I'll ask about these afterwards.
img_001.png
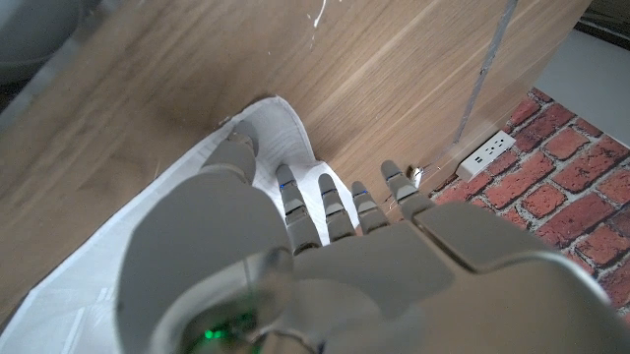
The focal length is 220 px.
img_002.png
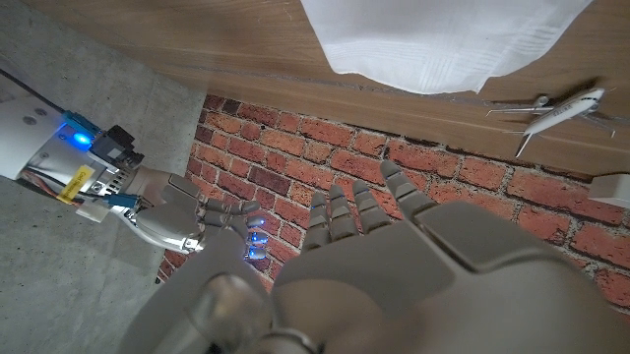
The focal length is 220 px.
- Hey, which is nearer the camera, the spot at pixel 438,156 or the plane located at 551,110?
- the plane located at 551,110
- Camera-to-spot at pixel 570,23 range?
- 16.8 cm
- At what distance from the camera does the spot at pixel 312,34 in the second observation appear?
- 29.6 cm
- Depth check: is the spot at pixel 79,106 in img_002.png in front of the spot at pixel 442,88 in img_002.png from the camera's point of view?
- nope
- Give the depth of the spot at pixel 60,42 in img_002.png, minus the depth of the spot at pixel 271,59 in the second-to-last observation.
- 53.0 cm
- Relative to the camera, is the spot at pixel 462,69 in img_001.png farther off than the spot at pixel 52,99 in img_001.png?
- yep
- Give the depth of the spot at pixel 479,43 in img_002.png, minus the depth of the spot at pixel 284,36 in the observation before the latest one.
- 8.8 cm
